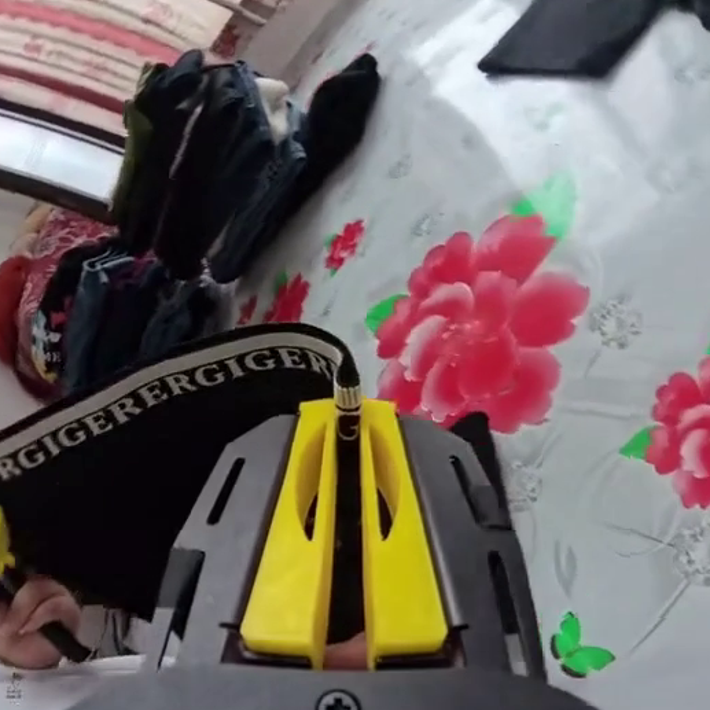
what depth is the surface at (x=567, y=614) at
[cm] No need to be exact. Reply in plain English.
Approximately 18 centimetres.

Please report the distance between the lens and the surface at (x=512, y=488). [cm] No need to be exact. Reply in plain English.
Depth: 25 centimetres.

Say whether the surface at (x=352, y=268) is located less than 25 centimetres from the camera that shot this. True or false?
false

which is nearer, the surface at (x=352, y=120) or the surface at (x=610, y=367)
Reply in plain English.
That's the surface at (x=610, y=367).

